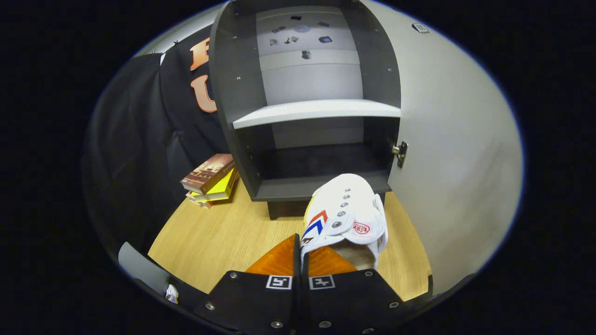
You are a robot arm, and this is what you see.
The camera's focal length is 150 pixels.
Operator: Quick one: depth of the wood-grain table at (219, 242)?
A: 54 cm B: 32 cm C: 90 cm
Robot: B: 32 cm
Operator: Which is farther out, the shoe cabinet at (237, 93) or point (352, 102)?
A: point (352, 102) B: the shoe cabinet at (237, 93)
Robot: A: point (352, 102)
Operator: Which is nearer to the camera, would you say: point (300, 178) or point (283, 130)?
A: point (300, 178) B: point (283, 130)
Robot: A: point (300, 178)
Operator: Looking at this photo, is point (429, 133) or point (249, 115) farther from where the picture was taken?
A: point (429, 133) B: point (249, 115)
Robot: B: point (249, 115)
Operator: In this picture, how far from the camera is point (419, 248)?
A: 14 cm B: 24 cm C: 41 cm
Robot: B: 24 cm
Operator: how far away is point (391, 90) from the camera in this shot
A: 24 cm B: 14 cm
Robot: A: 24 cm
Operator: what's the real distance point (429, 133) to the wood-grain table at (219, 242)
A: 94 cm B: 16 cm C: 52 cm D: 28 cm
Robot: C: 52 cm
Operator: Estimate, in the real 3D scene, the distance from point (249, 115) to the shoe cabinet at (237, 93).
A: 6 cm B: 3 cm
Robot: A: 6 cm
